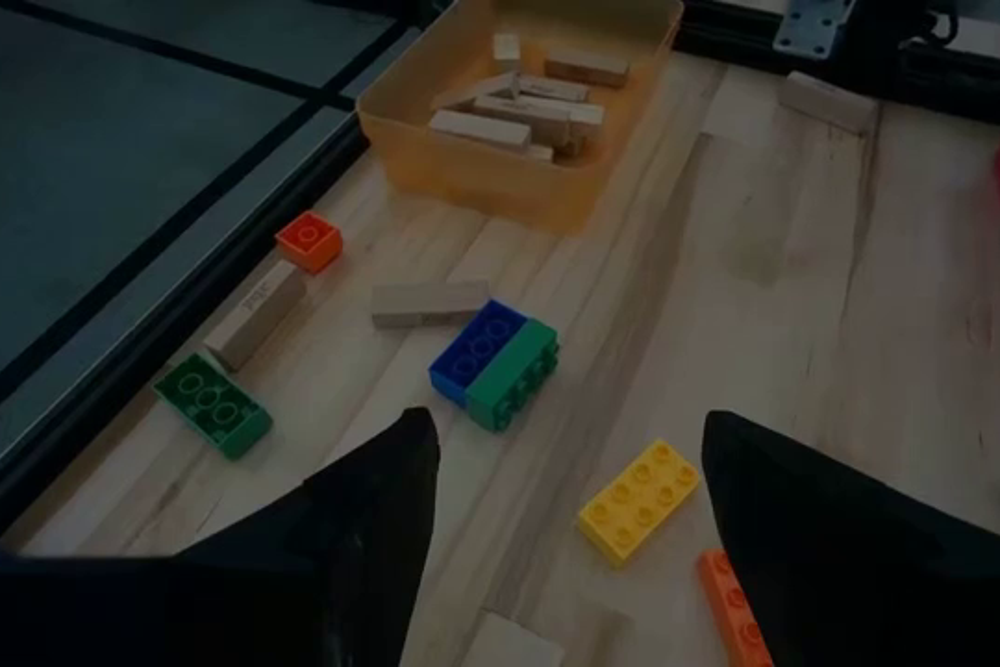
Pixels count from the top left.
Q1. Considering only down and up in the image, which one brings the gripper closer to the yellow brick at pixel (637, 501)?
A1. Down

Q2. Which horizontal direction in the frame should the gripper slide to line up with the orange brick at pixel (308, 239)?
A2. Left

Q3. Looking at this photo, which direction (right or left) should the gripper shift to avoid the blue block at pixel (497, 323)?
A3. Right

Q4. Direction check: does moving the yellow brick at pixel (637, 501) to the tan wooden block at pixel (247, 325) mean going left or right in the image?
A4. Left

